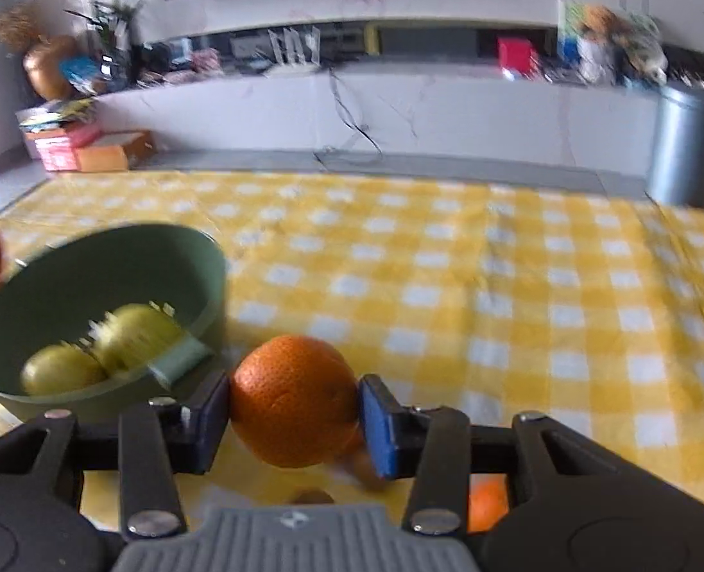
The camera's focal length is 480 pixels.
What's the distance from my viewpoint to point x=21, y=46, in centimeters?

184.4

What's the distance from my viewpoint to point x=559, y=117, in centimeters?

150.9

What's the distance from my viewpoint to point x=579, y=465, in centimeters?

7.8

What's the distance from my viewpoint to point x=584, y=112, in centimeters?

146.9

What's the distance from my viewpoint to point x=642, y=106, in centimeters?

138.8

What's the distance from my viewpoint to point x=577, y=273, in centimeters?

40.7

